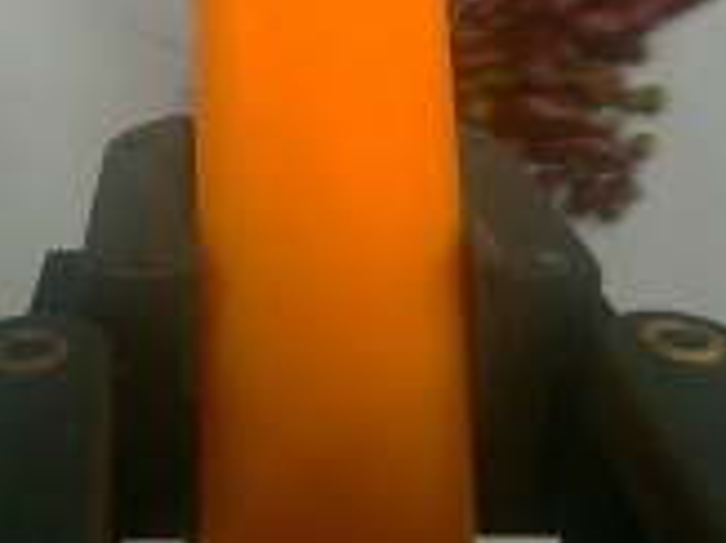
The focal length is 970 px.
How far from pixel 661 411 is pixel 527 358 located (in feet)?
0.037

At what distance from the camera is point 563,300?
76 mm

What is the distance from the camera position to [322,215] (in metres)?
0.067

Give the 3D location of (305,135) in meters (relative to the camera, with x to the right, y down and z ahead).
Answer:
(-0.004, -0.009, 0.067)

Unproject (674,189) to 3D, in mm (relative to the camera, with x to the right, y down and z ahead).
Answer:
(57, -16, 190)

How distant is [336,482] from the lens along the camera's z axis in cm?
6.8

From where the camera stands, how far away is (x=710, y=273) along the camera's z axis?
0.188 metres

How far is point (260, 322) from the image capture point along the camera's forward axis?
0.067 m

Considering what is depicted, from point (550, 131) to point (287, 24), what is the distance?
12.7 cm

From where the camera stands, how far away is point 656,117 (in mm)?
191

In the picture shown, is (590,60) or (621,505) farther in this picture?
(590,60)

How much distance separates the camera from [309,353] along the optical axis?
67 millimetres

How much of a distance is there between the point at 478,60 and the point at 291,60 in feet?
0.418

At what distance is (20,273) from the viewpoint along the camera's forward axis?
0.587 ft

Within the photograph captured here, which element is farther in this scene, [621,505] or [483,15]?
[483,15]

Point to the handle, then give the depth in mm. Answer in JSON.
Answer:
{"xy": [331, 229], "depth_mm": 67}

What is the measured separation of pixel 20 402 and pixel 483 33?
0.145 metres
